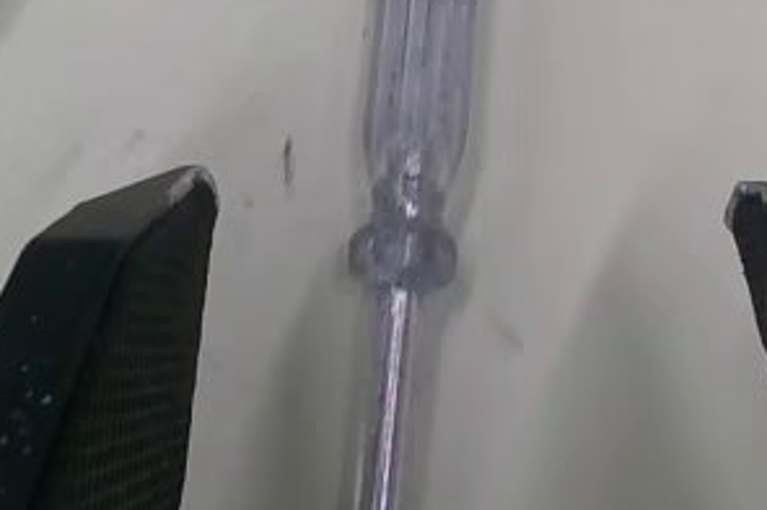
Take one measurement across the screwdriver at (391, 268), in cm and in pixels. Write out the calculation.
Actual size ≈ 1.3 cm
Edge pixels: (354, 265), (455, 275)
Size in pixels = √((455 − 354)² + (275 − 265)²) = 101 px
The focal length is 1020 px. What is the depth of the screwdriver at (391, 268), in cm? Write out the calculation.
Depth = focal length × actual size / size in pixels = 1020 × 1.3 / 101 = 13.1 cm
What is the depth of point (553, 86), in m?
0.137
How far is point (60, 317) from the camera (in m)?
0.068
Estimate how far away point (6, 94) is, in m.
0.130
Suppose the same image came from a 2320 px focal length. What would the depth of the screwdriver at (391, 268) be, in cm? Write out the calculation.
Depth = focal length × actual size / size in pixels = 2320 × 1.3 / 101 = 29.9 cm
